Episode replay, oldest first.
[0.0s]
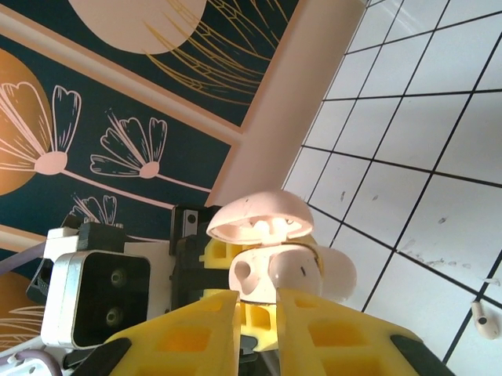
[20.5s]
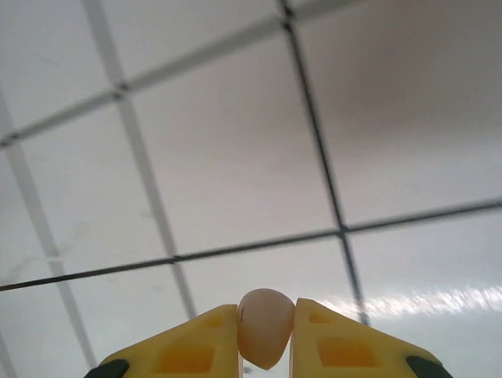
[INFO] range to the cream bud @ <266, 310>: 8 cm
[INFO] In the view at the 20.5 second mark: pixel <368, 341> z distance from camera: 7 cm
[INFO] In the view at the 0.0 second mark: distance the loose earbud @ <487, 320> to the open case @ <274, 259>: 25 cm
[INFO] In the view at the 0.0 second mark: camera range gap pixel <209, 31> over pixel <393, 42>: 10 cm
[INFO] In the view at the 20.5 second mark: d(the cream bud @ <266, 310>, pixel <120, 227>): 15 cm
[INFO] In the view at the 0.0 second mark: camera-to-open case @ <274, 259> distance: 12 cm
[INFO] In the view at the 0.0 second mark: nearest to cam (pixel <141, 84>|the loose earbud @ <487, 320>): the loose earbud @ <487, 320>
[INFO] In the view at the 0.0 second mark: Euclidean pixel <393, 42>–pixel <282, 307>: 55 cm
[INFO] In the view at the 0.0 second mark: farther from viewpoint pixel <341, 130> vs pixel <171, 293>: pixel <341, 130>
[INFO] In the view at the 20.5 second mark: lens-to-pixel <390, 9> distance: 14 cm
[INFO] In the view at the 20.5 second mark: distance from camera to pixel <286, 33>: 15 cm
